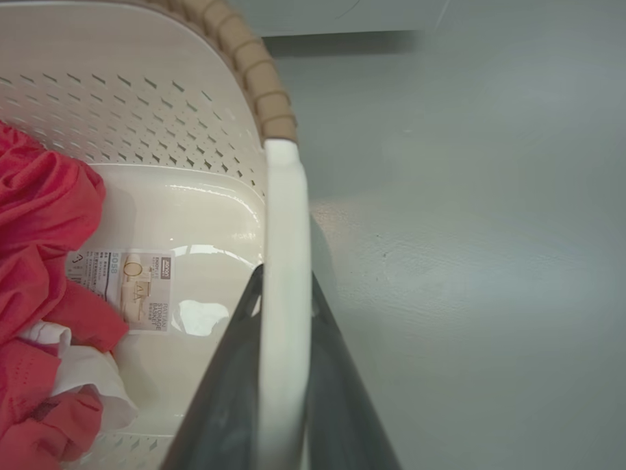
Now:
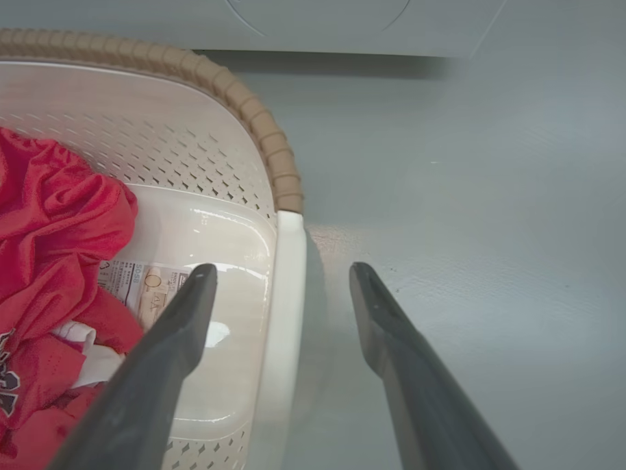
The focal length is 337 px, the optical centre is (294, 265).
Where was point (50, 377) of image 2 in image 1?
[21, 387]
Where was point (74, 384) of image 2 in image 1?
[54, 391]
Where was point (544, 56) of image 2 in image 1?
out of view
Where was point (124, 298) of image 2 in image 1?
[103, 291]
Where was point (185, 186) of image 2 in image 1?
[156, 159]
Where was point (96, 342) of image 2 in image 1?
[74, 342]
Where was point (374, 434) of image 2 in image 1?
[393, 410]
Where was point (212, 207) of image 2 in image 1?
[190, 180]
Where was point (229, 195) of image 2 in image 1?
[207, 164]
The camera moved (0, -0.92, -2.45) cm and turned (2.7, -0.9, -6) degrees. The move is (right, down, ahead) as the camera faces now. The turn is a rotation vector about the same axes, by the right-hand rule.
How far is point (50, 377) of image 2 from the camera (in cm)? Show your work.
Same point in image 1: (21, 387)
Lens distortion: too large to triangulate
Estimated depth ≈ 18.0 cm
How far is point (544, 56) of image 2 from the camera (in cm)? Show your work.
Same point in image 1: out of view, so can't triangulate
Estimated depth ≈ 23.4 cm
